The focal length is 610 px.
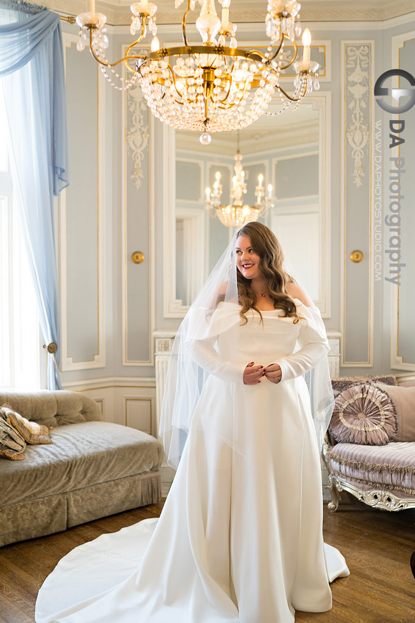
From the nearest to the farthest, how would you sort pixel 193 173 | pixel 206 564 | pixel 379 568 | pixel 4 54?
1. pixel 206 564
2. pixel 379 568
3. pixel 4 54
4. pixel 193 173

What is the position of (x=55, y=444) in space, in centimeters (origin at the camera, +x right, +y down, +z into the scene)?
(-96, 84, 388)

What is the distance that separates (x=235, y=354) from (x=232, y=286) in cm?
30

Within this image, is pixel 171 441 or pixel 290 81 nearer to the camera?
pixel 171 441

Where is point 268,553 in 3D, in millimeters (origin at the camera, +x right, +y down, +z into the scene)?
(247, 984, 2511)

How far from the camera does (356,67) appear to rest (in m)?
4.74

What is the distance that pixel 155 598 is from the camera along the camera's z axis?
2682mm

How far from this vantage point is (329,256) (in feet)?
15.9

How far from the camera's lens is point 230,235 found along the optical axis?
505cm

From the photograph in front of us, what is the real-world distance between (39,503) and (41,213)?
205cm

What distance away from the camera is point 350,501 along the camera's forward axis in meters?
4.22

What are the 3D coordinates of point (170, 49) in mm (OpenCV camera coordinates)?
(-166, -1166, 2680)

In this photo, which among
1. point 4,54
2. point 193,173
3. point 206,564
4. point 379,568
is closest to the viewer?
point 206,564

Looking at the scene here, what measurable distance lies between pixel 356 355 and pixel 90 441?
7.20ft

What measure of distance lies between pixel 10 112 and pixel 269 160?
2.05 m

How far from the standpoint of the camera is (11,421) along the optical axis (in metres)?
3.83

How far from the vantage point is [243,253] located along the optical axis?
2750 millimetres

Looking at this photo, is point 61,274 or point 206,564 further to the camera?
point 61,274

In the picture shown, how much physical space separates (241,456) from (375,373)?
2531mm

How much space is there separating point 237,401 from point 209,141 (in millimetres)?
1226

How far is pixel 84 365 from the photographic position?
15.9ft

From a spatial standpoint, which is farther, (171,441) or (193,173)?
(193,173)

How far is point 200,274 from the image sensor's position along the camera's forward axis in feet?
16.5
